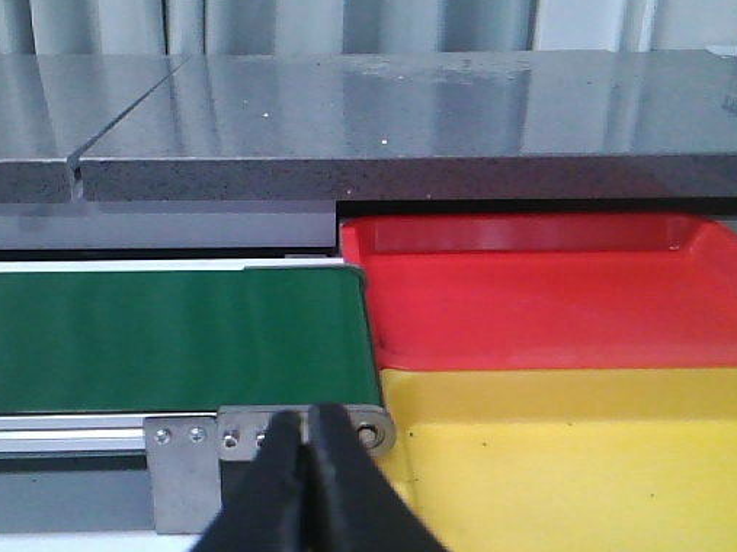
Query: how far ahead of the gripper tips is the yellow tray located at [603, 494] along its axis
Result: Roughly 8.1 inches ahead of the tips.
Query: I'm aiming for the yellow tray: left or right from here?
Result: right
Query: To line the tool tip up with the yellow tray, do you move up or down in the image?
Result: Down in the wrist-cam view.
